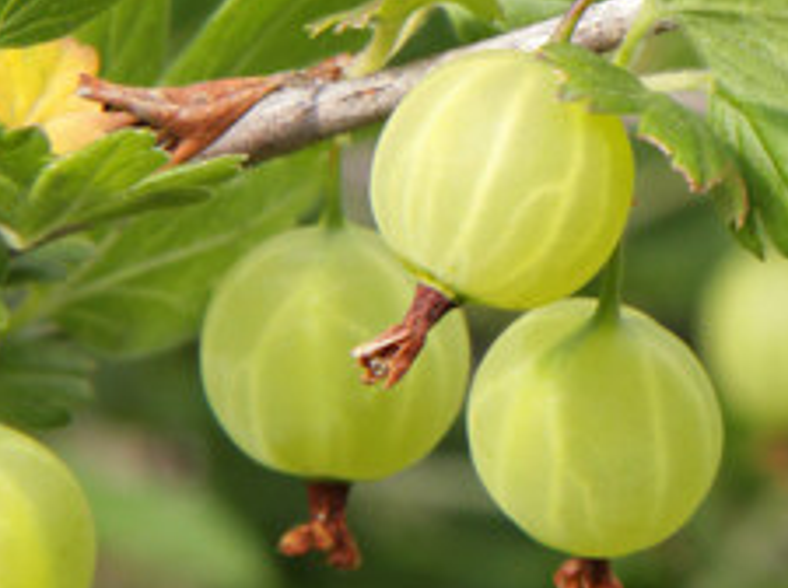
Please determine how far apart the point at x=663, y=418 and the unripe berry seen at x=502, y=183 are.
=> 2.2 centimeters.
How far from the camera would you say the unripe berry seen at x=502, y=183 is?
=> 17.9 centimeters.
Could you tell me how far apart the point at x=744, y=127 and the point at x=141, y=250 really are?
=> 4.9 centimeters.
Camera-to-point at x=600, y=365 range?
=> 19.2 centimeters.
